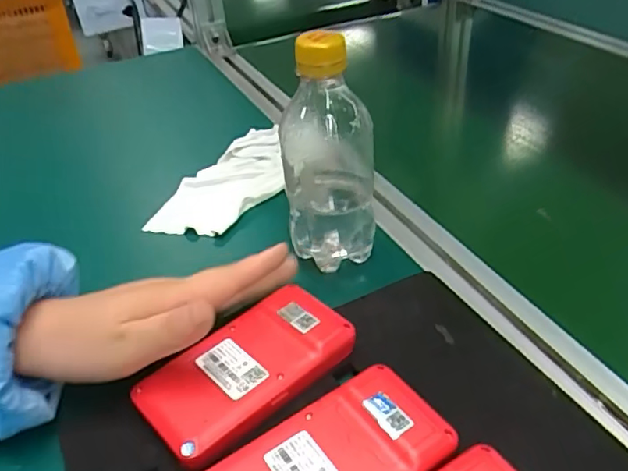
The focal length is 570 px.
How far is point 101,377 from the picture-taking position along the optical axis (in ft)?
0.994

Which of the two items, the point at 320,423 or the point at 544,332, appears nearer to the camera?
the point at 320,423

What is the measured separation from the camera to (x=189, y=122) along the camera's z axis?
807 mm

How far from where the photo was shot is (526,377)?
318 millimetres

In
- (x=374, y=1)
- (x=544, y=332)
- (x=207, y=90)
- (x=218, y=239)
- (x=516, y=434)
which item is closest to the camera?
(x=516, y=434)

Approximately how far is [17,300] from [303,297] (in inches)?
6.17

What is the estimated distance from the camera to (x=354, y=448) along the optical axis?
26.8 centimetres

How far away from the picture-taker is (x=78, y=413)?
30.8cm

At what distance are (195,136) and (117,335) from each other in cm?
56.4

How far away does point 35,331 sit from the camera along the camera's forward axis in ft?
1.004

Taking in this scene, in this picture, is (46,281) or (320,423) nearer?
(320,423)

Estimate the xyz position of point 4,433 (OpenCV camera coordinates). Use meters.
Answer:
(-0.165, 0.106, 0.303)

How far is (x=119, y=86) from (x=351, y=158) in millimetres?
511

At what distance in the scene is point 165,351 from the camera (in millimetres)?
297

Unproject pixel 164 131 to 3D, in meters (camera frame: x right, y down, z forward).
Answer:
(-0.217, -0.151, 0.826)

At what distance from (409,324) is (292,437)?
0.111 meters

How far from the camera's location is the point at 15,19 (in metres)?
2.278

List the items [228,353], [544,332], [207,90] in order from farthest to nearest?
[207,90] → [544,332] → [228,353]

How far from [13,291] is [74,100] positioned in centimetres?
57.8

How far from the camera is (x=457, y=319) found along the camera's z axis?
1.189 ft

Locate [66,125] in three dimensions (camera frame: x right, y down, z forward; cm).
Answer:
(-35.7, -15.9, 81.9)

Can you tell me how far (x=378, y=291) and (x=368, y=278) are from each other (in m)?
0.024

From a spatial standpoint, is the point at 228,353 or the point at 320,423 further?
the point at 228,353
